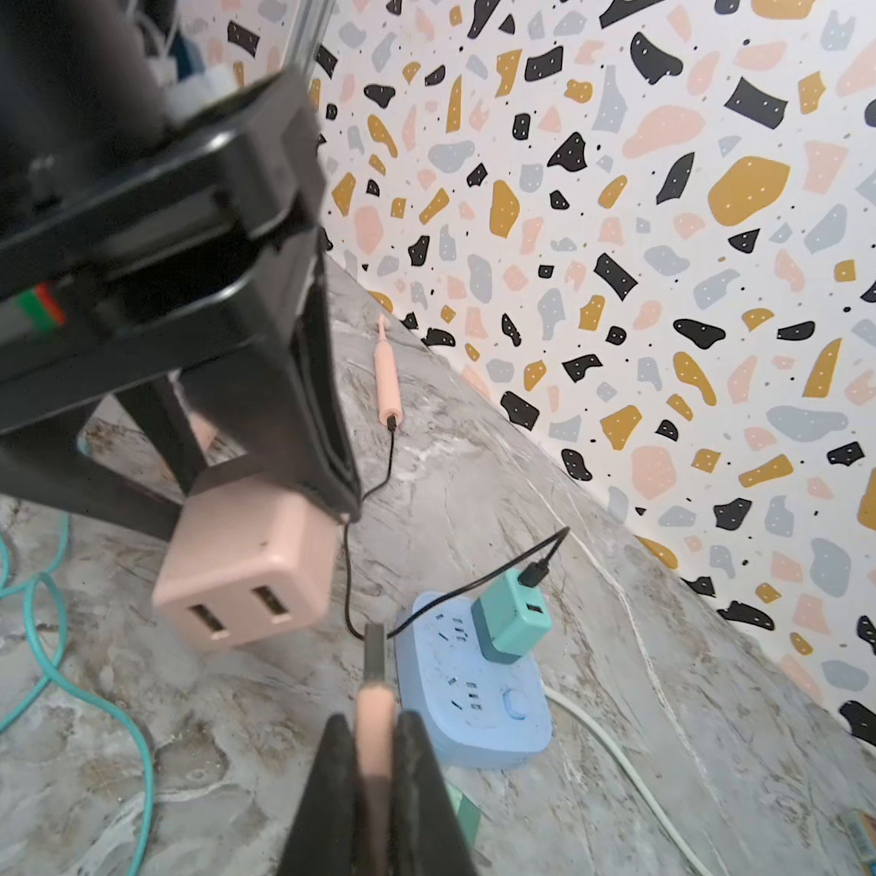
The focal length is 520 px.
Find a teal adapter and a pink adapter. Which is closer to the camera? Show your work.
Teal adapter: at (512, 620), depth ≈ 32.3 cm
Pink adapter: at (251, 556), depth ≈ 12.0 cm
Depths: 12.0 < 32.3
Answer: pink adapter
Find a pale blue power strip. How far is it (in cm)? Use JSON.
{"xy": [481, 707], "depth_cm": 31.5}
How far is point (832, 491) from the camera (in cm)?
53.9
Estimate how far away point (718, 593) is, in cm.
62.0
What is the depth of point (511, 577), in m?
0.338
